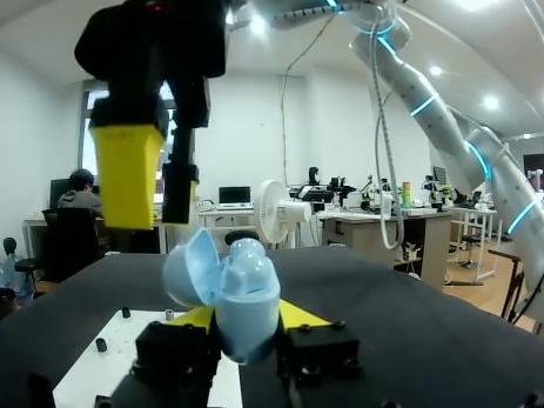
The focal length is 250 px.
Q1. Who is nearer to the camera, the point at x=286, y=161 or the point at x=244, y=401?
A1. In the comparison between the point at x=286, y=161 and the point at x=244, y=401, the closer to the camera is the point at x=244, y=401.

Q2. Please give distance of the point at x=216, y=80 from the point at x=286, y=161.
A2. The direct distance between the point at x=216, y=80 and the point at x=286, y=161 works out to 4.3 ft.

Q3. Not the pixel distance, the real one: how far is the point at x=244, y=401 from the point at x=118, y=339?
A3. Taking depth into account, the point at x=244, y=401 and the point at x=118, y=339 are 0.5 ft apart.

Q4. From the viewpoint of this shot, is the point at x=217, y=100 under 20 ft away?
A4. yes

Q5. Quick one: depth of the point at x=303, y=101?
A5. Looking through the camera, the point at x=303, y=101 is about 9.6 ft away.

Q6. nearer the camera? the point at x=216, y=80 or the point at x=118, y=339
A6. Of the point at x=216, y=80 and the point at x=118, y=339, the one in front from the camera's view is the point at x=118, y=339.

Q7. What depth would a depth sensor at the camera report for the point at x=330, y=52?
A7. Measured from the camera, the point at x=330, y=52 is 8.0 ft away.

